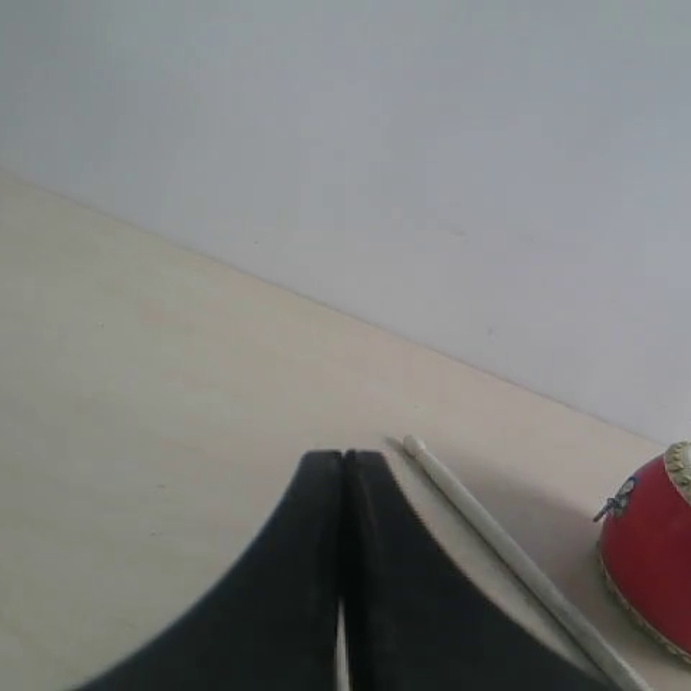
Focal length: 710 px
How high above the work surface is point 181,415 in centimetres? 0.0
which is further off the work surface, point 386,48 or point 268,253 point 386,48
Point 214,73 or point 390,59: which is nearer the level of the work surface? point 214,73
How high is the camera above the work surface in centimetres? 28.5
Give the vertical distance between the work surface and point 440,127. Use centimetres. 20.2
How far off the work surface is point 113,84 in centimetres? 11.8
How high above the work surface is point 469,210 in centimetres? 14.5
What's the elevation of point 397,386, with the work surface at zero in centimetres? 0.0
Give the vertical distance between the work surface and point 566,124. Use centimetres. 24.9
